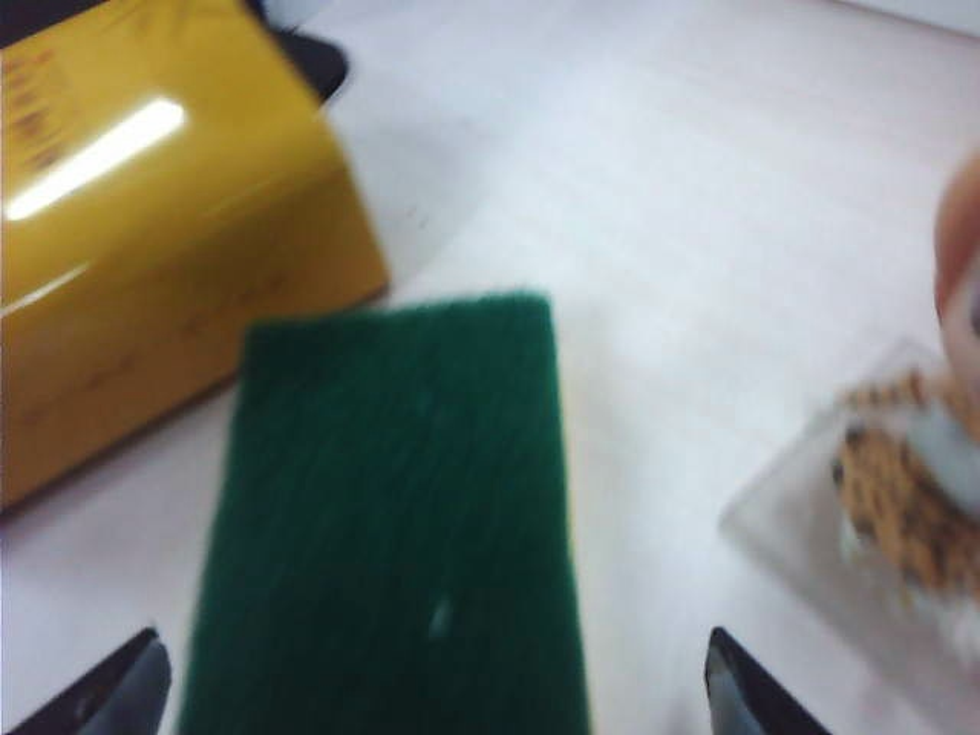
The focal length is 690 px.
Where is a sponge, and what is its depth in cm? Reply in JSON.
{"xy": [389, 582], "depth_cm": 12.0}
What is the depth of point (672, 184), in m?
0.194
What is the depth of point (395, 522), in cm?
12.5
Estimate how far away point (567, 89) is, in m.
0.220
